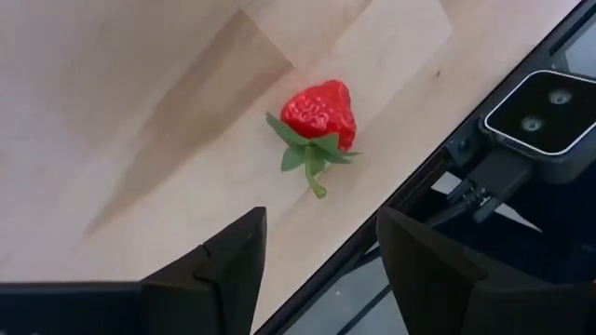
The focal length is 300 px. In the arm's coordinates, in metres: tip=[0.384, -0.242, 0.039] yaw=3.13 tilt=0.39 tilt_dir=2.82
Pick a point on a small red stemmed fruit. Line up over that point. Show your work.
Small red stemmed fruit: at (315, 127)
Spot straight below the gripper: (285, 168)
Gap right in the image ≈ 0.006 m
Gap up in the image ≈ 0.027 m
Image right, in the arm's axes = (cos(yaw), sin(yaw)) = (cos(3.13), sin(3.13)) = (-1.000, 0.012)
Image up, in the arm's axes = (-sin(yaw), cos(yaw)) = (-0.012, -1.000)
Move = gap right · image right + gap up · image up = 0.006 · (-1.000, 0.012) + 0.027 · (-0.012, -1.000) = (-0.006, -0.027) m
Target = tip + move = (0.384, -0.242) + (-0.006, -0.027) = (0.378, -0.269) m
Distance to move = √((-0.006)² + (-0.027)²) = 0.028 m
Lined up already (within 0.02 m)? 0.028 ≥ 0.02, so no
